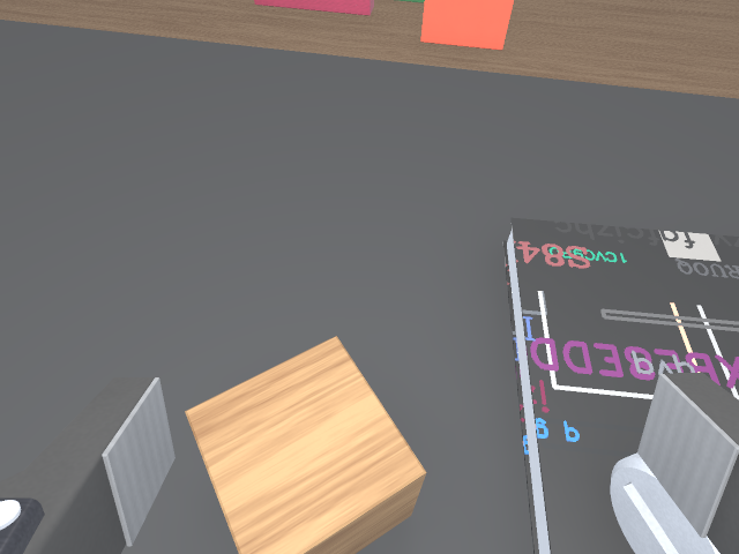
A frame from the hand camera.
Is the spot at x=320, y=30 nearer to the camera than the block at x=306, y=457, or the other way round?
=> block at x=306, y=457
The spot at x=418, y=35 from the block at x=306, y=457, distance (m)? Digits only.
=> 2.671
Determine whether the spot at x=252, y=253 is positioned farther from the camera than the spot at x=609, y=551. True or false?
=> True.
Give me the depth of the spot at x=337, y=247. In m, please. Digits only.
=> 0.233
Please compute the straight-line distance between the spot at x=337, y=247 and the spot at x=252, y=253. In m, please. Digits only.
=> 0.042
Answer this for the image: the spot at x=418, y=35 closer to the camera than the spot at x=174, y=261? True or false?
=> False.
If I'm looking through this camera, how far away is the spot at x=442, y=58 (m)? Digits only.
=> 2.288
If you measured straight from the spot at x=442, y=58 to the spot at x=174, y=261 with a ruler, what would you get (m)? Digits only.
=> 2.360
